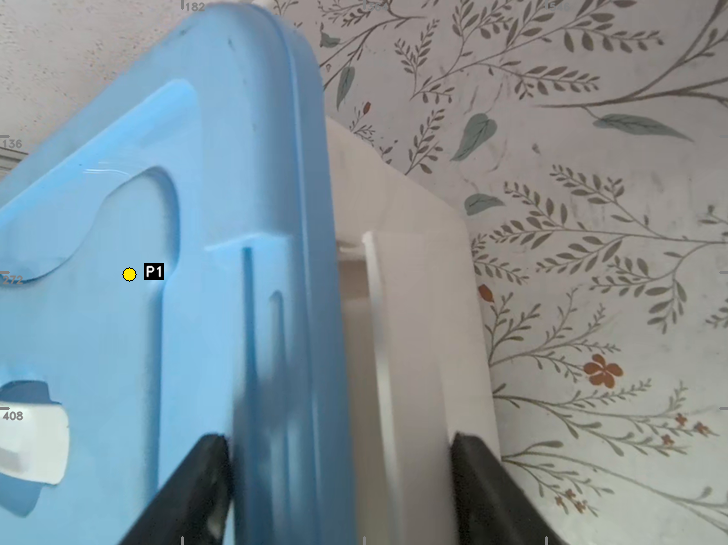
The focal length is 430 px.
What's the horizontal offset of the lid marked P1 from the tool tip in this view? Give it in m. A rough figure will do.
left 0.06 meters

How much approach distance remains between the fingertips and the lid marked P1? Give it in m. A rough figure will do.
0.05 meters

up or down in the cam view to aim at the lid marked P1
up

